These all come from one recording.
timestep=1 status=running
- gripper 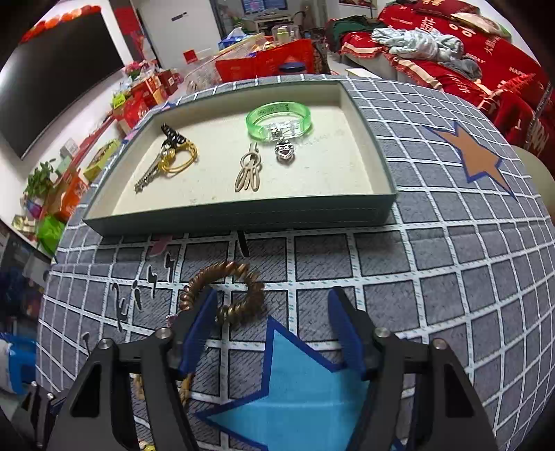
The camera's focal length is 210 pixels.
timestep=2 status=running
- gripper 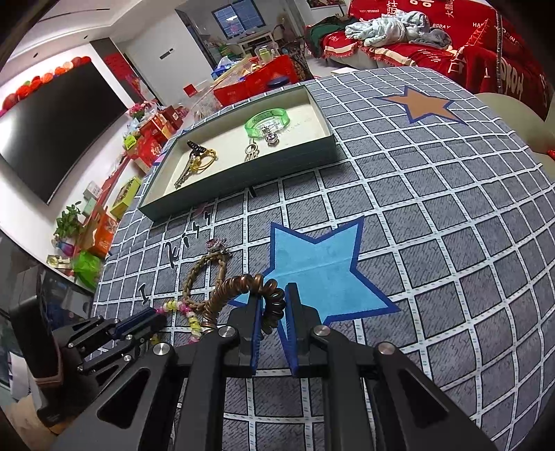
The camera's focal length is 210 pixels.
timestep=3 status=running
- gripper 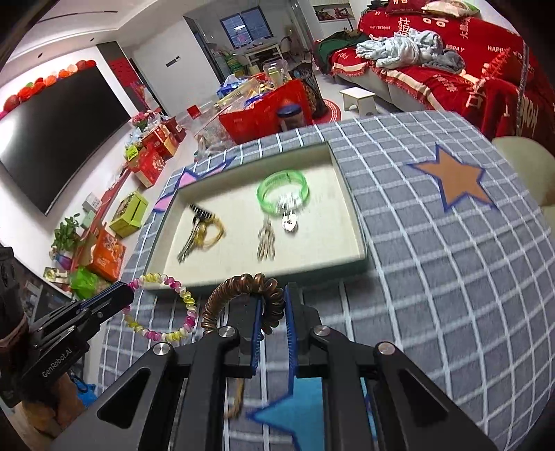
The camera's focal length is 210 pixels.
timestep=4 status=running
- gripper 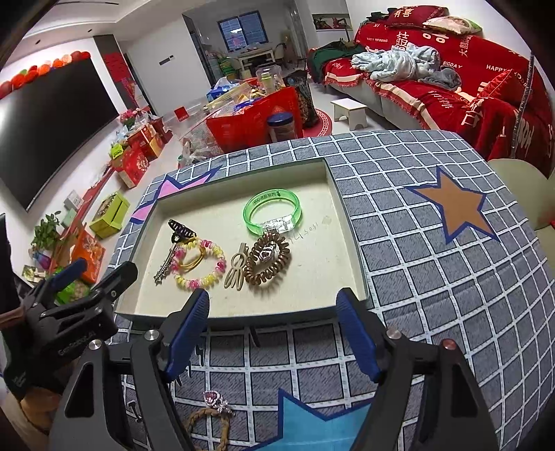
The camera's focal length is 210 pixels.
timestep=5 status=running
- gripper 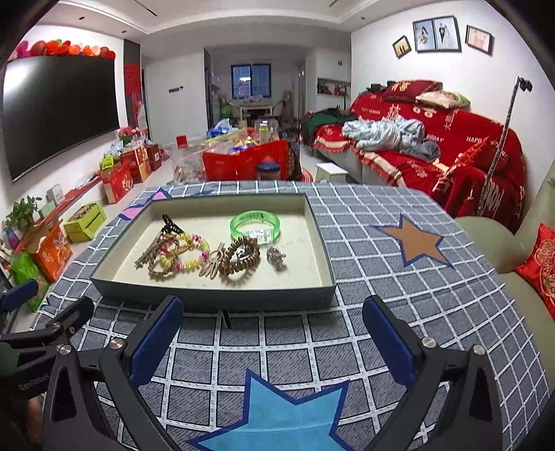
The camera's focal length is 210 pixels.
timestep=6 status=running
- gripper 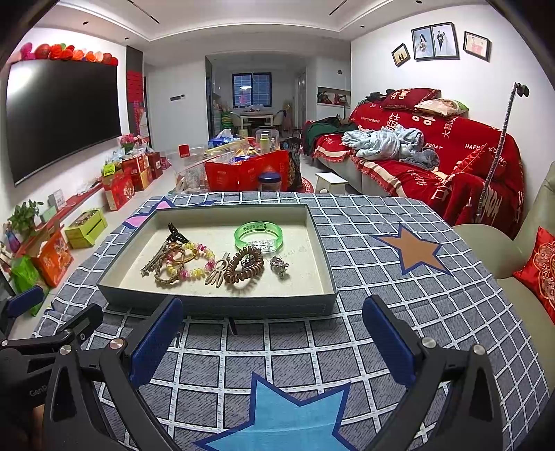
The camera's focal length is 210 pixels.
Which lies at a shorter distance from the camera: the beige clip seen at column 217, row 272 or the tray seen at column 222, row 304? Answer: the tray
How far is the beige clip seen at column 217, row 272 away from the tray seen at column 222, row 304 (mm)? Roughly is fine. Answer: ~72 millimetres
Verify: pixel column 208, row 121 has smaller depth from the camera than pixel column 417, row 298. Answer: no
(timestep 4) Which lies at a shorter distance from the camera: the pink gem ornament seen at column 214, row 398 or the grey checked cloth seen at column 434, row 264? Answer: the pink gem ornament
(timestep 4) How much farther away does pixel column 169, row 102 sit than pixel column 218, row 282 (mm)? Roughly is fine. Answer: ~3307 millimetres
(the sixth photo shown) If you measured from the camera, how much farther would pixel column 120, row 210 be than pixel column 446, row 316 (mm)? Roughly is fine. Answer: ~1588 millimetres
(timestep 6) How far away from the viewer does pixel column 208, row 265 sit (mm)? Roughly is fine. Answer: ~271 millimetres
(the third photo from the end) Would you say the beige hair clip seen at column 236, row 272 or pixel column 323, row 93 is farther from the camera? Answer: pixel column 323, row 93
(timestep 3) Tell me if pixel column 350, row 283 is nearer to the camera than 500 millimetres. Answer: yes
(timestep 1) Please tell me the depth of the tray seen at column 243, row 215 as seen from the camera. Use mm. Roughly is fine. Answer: ~142 millimetres
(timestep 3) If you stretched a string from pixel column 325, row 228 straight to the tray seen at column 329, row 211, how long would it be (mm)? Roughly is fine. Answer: ~26 millimetres
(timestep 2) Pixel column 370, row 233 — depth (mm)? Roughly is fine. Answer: ~165 millimetres
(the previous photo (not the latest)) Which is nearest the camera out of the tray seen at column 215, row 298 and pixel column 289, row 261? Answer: the tray seen at column 215, row 298
